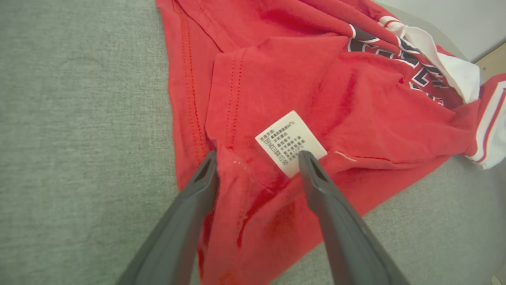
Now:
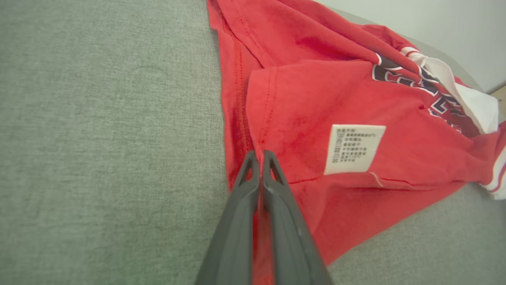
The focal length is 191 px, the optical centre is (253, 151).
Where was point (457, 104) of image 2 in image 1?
[439, 75]
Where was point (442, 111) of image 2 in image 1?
[424, 84]
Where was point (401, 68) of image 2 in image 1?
[378, 39]
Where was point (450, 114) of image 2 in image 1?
[432, 86]
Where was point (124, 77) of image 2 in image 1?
[51, 73]
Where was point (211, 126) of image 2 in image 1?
[157, 122]
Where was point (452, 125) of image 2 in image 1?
[434, 98]
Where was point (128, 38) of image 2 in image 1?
[56, 27]
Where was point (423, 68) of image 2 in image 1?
[402, 38]
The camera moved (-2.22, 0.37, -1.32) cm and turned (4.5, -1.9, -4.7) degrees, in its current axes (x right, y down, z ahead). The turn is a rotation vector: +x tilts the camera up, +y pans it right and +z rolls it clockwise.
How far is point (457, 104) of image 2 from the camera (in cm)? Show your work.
Same point in image 1: (439, 75)
Lens distortion: too large to triangulate
Depth by eye ≈ 20.4 cm
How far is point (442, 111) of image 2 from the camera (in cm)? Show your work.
Same point in image 1: (424, 84)
Lens distortion: too large to triangulate
Depth by eye ≈ 21.2 cm
